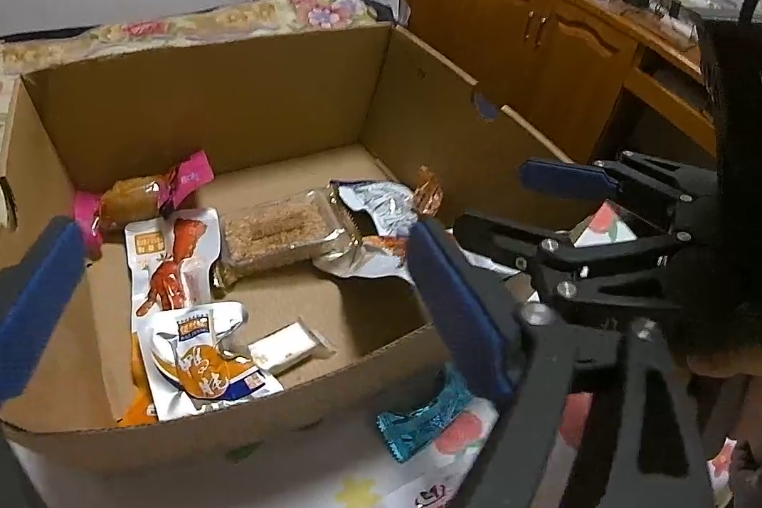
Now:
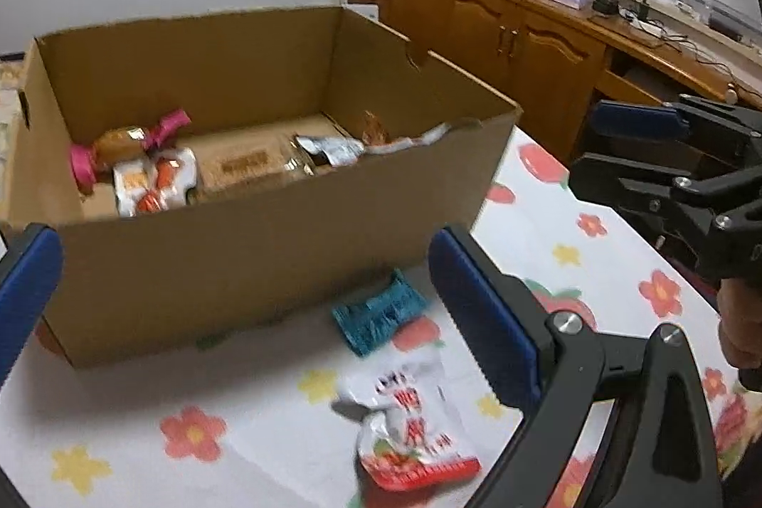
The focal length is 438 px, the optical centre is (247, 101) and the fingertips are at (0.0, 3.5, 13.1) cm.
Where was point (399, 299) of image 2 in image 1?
[447, 403]
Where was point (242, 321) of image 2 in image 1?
[278, 434]
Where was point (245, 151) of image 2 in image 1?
[278, 211]
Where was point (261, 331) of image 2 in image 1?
[296, 438]
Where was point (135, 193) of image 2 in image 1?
[149, 260]
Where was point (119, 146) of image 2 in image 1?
[129, 203]
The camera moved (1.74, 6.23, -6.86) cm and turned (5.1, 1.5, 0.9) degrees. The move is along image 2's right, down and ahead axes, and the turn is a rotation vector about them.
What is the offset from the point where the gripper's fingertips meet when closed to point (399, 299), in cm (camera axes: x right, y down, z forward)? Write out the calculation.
In image 1: (447, 403)
Lens distortion: too large to triangulate
Estimated depth ~ 24.4 cm
Right of the camera ~ 9.6 cm
Down from the camera ~ 12.5 cm
From the fingertips = (right, down, depth) - fingertips = (9.6, 12.5, 24.4) - (0.0, 3.5, 13.1) = (9.6, 9.0, 11.3) cm
Would the fingertips close on that exact spot? no
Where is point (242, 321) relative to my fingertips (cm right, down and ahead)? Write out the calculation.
In image 1: (278, 434)
Lens distortion: too large to triangulate
Estimated depth ~ 23.5 cm
Right of the camera ~ -0.2 cm
Down from the camera ~ 13.0 cm
From the fingertips = (right, down, depth) - fingertips = (-0.2, 13.0, 23.5) - (0.0, 3.5, 13.1) = (-0.2, 9.5, 10.4) cm
Would the fingertips close on that exact spot? no
